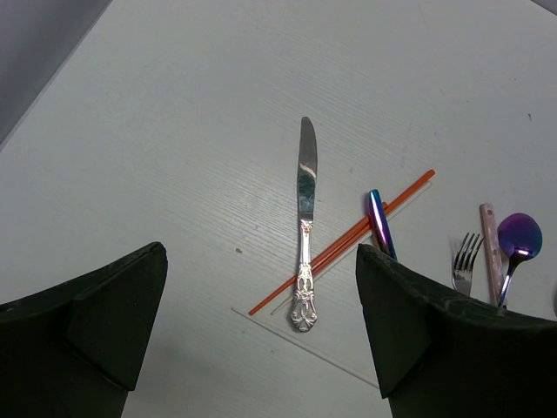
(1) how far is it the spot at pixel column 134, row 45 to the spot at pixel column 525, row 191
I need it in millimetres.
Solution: 487
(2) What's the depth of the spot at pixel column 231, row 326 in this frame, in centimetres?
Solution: 33.3
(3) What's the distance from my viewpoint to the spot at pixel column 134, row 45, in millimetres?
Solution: 371
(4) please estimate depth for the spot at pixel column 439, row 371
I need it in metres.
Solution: 0.074
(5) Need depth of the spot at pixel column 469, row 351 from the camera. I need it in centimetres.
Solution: 6.2
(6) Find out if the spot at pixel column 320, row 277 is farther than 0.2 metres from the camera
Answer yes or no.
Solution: yes
